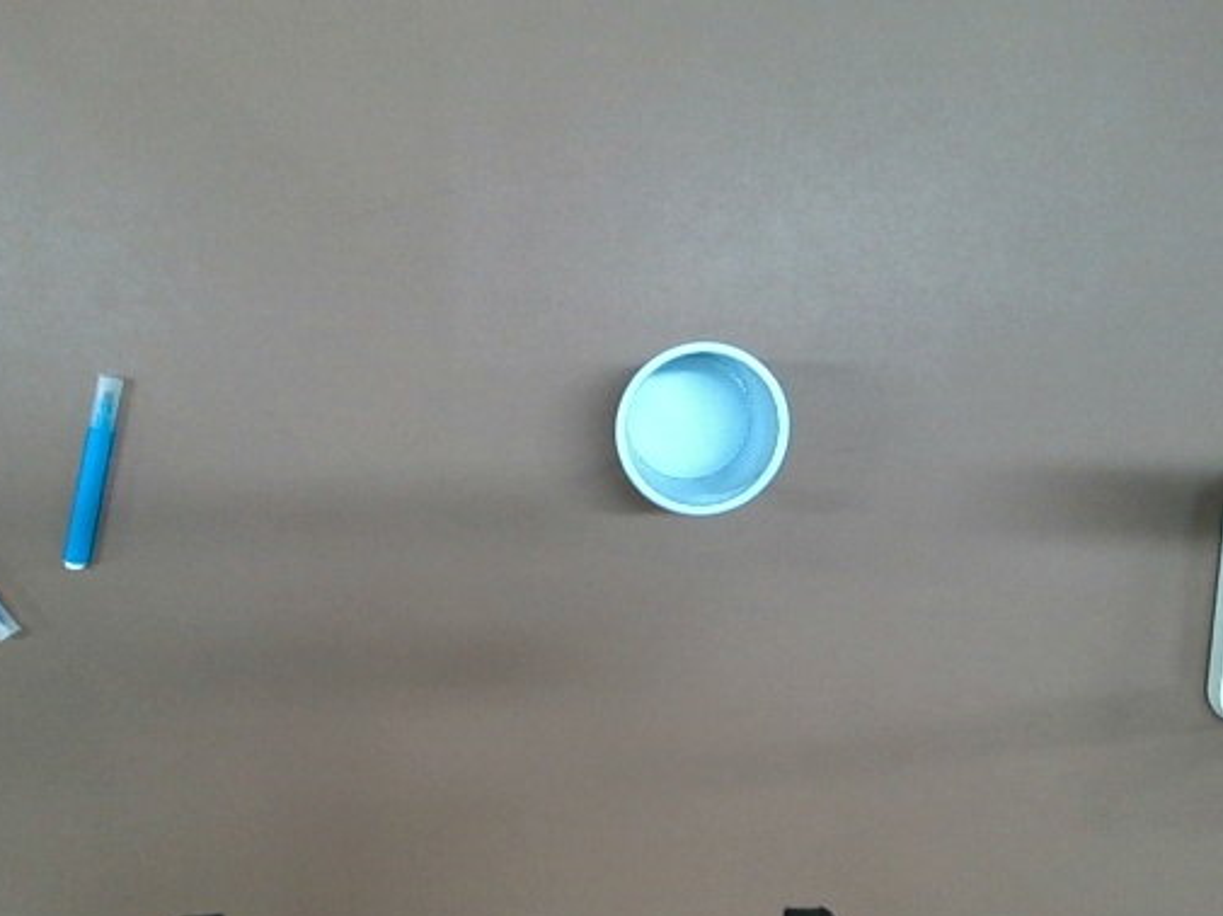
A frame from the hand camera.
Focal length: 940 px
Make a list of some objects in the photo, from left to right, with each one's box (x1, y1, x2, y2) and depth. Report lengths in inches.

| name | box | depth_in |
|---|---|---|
| blue marker | [63, 376, 124, 569] | 23.8 |
| light blue cup | [615, 342, 790, 516] | 22.7 |

